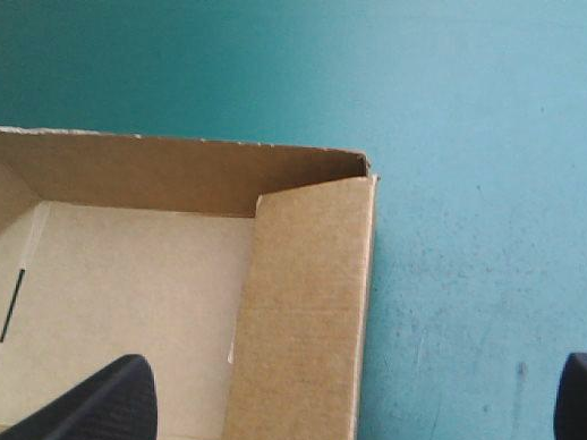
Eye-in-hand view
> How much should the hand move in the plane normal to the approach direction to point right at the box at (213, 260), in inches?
The gripper should go 4.2 inches left and 3.7 inches down.
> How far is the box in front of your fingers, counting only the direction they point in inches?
Roughly 12.1 inches.
